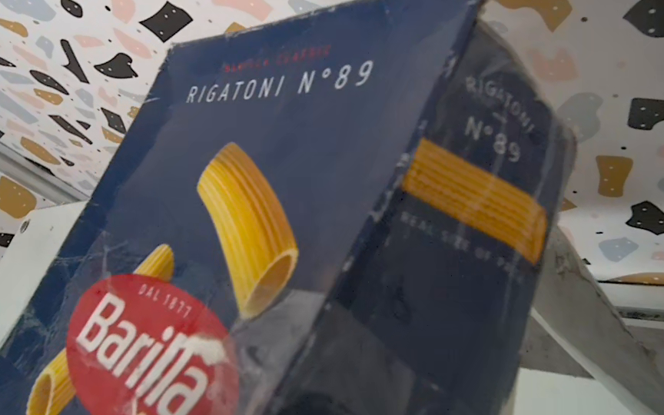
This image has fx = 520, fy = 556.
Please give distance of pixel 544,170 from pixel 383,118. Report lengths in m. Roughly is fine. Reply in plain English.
In the real scene, pixel 544,170 and pixel 383,118 are separated by 0.04 m, point to point.
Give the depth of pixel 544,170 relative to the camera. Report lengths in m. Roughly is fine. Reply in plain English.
Pixel 544,170 has a depth from the camera of 0.12 m.
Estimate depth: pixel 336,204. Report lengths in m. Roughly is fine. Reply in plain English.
The z-distance from the camera to pixel 336,204 is 0.11 m.
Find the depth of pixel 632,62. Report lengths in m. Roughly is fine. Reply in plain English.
Judging by eye, pixel 632,62 is 0.29 m from the camera.
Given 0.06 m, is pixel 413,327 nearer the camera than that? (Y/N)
N.
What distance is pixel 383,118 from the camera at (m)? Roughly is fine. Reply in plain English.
In this image, the depth of pixel 383,118 is roughly 0.11 m.
